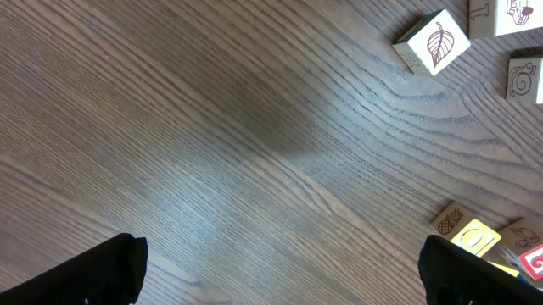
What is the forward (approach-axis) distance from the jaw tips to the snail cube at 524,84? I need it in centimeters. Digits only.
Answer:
12.3
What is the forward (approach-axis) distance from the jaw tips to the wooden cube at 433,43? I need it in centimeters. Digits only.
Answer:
12.0
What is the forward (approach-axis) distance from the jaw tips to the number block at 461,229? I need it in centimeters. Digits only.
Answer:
9.8
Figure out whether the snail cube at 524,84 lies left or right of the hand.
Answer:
right
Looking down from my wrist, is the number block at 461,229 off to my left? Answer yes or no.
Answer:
no
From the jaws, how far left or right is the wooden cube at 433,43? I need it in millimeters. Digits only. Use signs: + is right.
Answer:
+105
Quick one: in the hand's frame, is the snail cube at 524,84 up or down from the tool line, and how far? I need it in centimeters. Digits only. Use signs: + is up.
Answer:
+3.2
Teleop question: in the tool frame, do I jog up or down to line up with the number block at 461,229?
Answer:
down
